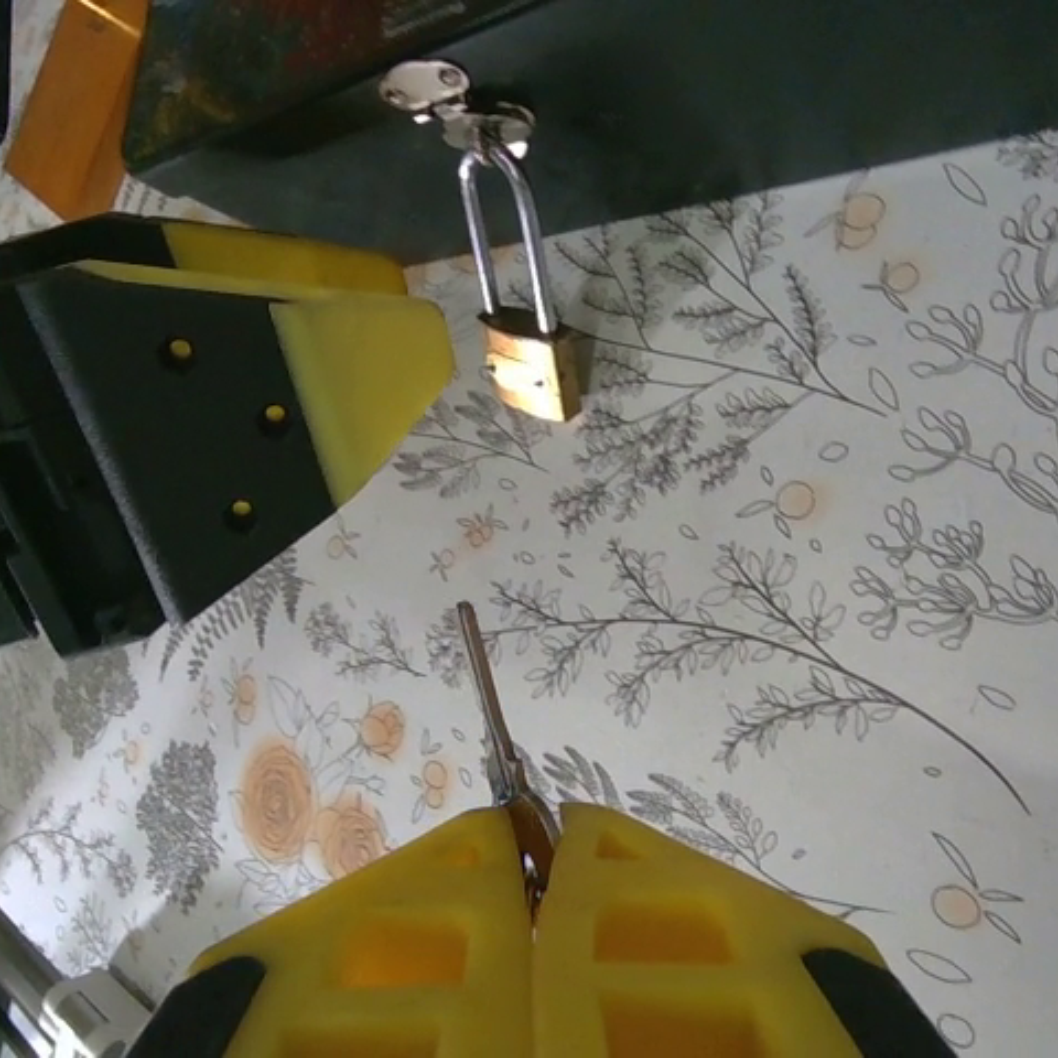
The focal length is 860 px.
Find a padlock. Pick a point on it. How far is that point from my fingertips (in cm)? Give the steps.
Where the fingertips would meet: at (530, 856), depth ≈ 9.3 cm
Padlock: at (530, 362), depth ≈ 22.8 cm
Ahead = object depth − fingertip depth = 22.8 − 9.3 = 13.5 cm
Right of the fingertips ≈ 0.1 cm
Down from the fingertips ≈ -7.9 cm
Straight-line distance = √(ahead² + right² + down²) = √(13.5² + 0.1² + (-7.9)²) = 15.6 cm
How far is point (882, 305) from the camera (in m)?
0.194
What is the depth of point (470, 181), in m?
0.209
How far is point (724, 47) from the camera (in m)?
0.164
